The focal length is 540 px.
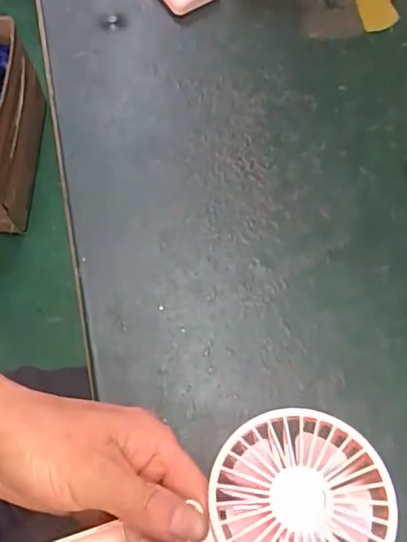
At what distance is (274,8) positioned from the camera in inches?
17.67

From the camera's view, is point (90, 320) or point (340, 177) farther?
point (340, 177)

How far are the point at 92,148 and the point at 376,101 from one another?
0.220 metres

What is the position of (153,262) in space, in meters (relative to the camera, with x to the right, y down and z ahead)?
(-0.036, -0.006, 0.378)

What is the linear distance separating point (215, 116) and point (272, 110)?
4.4cm

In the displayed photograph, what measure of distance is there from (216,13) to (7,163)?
71.1 centimetres

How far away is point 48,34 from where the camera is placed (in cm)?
43.3

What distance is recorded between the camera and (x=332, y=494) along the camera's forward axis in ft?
0.855

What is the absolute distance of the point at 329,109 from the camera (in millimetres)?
423

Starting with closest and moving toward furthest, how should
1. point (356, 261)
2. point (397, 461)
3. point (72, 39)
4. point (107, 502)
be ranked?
1. point (107, 502)
2. point (397, 461)
3. point (356, 261)
4. point (72, 39)

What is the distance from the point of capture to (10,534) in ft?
1.195

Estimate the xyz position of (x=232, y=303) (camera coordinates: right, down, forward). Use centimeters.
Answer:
(1.9, 2.2, 36.6)

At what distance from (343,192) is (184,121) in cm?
12.9

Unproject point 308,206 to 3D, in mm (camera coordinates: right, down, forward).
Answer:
(74, -46, 394)

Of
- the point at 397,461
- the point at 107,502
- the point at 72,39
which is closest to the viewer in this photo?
the point at 107,502

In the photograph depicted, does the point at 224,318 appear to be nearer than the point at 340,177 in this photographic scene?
Yes

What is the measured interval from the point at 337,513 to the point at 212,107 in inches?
11.59

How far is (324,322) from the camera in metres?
0.365

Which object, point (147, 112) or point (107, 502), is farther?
point (147, 112)

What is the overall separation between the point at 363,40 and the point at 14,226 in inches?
32.29

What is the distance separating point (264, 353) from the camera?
0.358 m

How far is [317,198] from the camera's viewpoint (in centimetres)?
39.7

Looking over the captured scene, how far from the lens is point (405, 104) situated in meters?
0.424
